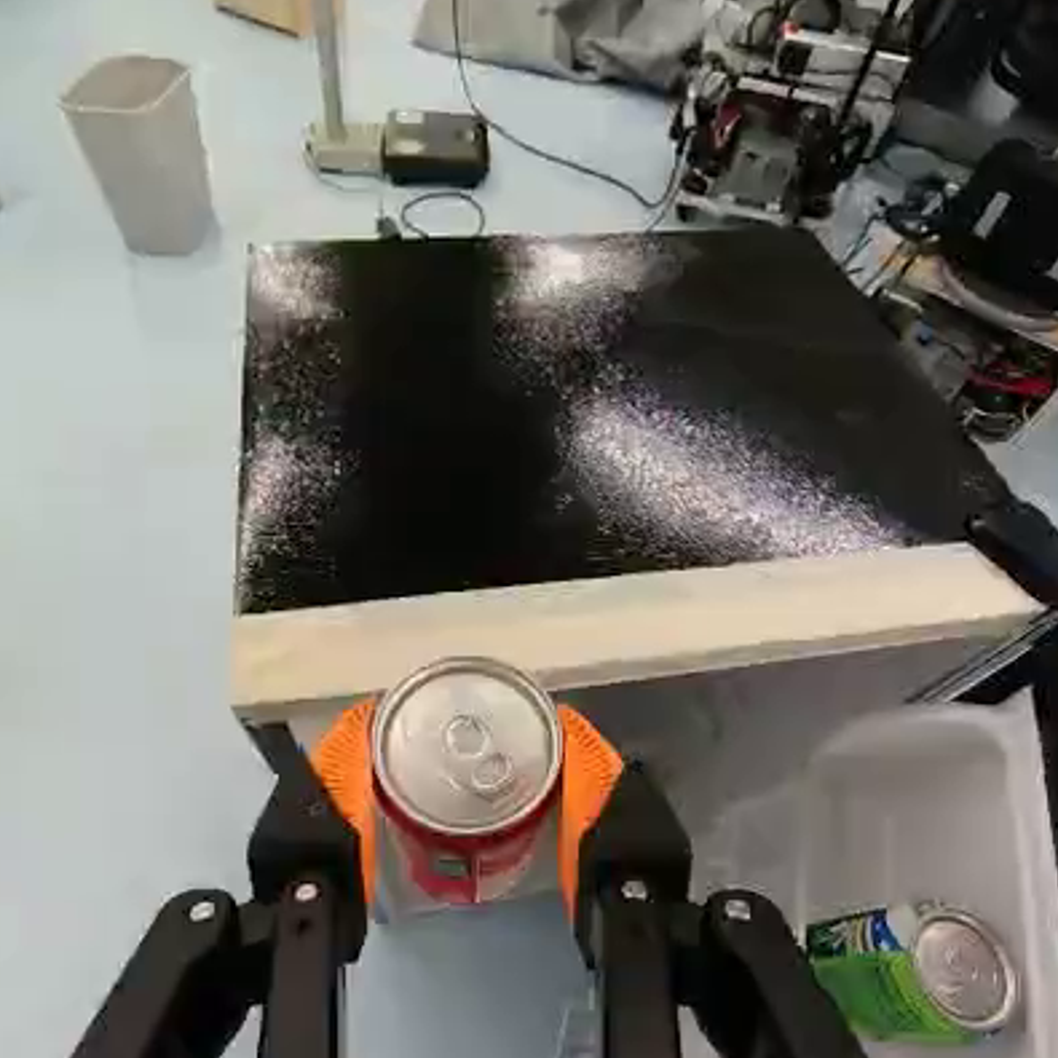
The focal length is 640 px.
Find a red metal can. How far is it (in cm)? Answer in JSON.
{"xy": [464, 735], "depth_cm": 18.7}
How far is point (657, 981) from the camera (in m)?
0.110
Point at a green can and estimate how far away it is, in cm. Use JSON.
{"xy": [912, 970], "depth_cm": 30.5}
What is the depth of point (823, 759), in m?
0.450
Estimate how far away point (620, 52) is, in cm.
254.4
